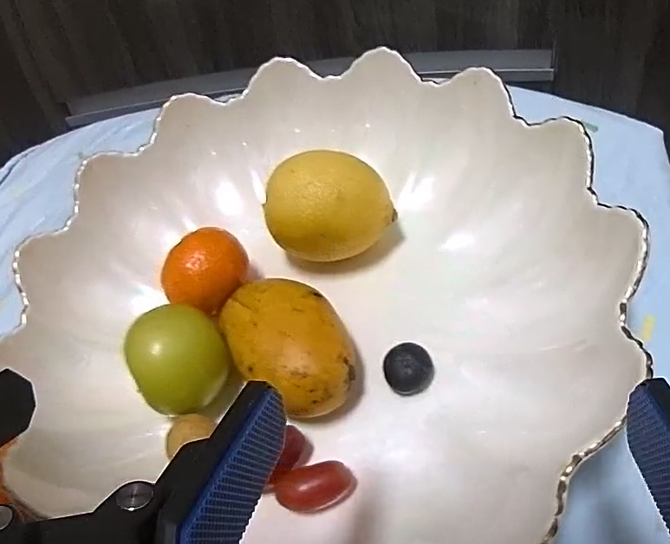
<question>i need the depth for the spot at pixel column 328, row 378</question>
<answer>8.1 inches</answer>
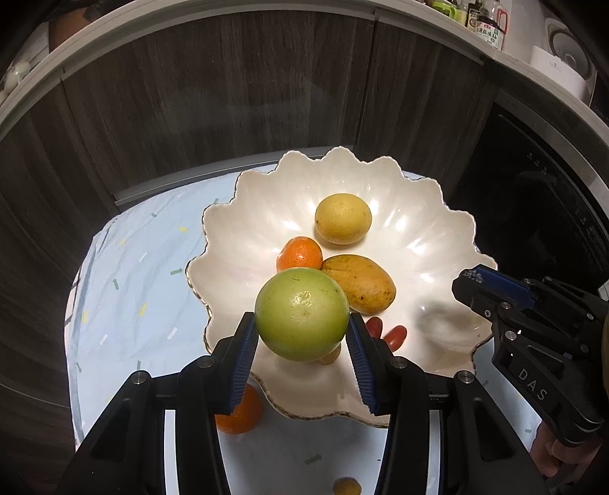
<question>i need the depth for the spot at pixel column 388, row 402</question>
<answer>2.5 inches</answer>
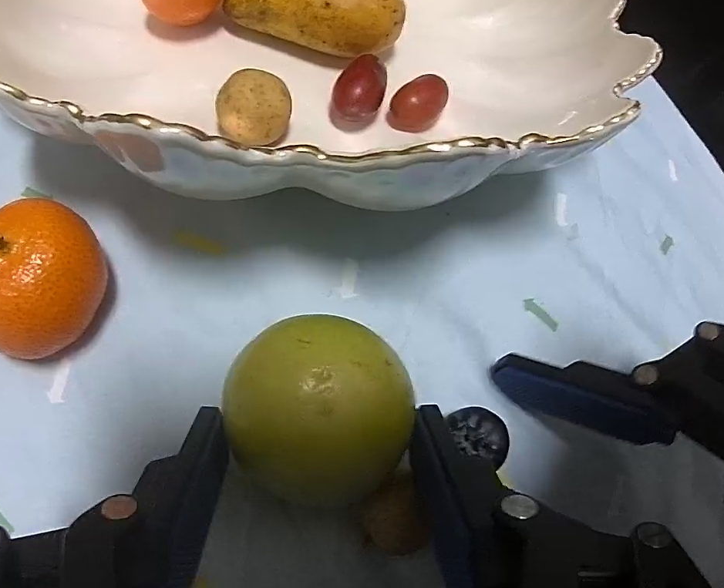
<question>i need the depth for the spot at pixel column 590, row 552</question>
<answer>2.7 inches</answer>
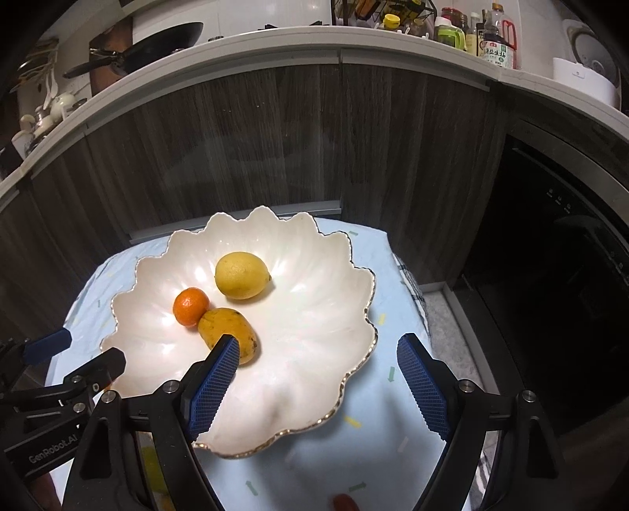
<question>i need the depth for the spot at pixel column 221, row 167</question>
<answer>17.8 inches</answer>
